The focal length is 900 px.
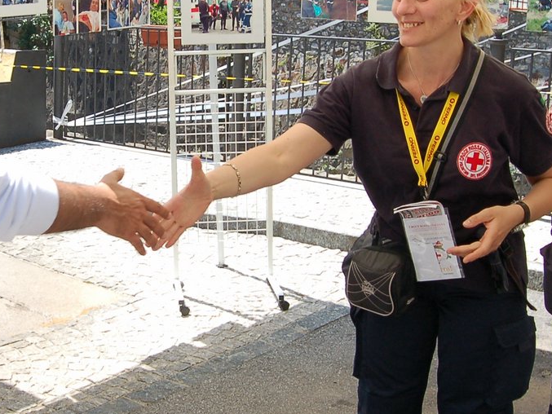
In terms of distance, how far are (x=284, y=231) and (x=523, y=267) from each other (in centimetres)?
444

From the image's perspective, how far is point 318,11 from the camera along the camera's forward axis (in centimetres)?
744

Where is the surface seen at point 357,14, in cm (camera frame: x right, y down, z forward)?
(67, -161, 756)

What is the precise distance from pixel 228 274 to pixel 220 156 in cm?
83

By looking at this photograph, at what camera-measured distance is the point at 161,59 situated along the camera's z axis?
12.1 m

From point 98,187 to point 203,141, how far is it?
451 cm

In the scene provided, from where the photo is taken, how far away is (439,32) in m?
2.74

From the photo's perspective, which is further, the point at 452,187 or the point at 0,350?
the point at 0,350

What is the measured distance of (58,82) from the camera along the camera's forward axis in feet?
36.9

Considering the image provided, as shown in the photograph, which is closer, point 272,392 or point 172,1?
point 272,392

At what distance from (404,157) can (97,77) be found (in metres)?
9.07

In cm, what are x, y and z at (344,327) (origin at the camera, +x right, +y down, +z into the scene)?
(39, 70, 548)

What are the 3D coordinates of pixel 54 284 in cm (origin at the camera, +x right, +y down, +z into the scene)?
(-154, 54, 617)

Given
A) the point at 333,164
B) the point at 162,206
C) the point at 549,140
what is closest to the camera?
the point at 162,206

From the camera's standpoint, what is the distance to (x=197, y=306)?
18.9 ft

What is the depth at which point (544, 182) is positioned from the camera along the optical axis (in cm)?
286

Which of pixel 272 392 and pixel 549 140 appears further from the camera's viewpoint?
pixel 272 392

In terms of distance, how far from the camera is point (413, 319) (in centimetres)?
280

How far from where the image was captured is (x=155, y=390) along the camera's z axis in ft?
14.9

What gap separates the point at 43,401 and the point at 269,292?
201 cm

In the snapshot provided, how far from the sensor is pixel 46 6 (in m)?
6.51

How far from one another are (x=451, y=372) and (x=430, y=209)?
0.49m

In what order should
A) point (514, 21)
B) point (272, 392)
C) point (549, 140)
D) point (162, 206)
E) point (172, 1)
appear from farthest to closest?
1. point (514, 21)
2. point (172, 1)
3. point (272, 392)
4. point (549, 140)
5. point (162, 206)
